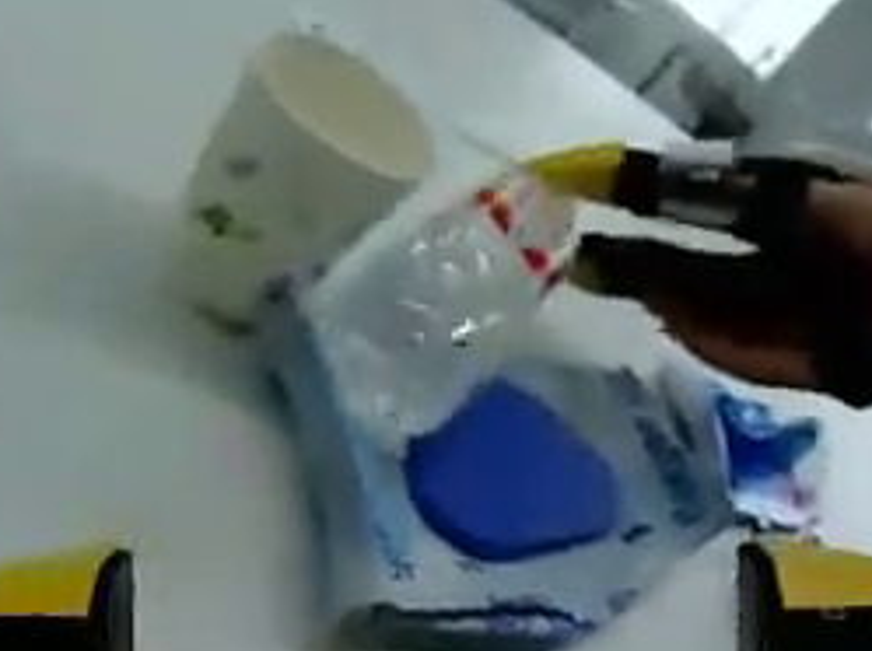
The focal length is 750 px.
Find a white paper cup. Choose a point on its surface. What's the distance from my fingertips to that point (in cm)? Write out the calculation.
Where the fingertips would meet: at (396, 526), depth ≈ 12.4 cm
White paper cup: at (320, 148), depth ≈ 19.5 cm
Forward = object depth - fingertip depth = 19.5 - 12.4 = 7.1 cm
Right of the fingertips ≈ -2.2 cm
Down from the fingertips ≈ -7.5 cm
Distance = √(forward² + right² + down²) = √(7.1² + (-2.2)² + (-7.5)²) = 10.6 cm
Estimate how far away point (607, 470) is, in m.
0.297
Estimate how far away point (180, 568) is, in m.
0.166
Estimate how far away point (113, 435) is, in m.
0.182
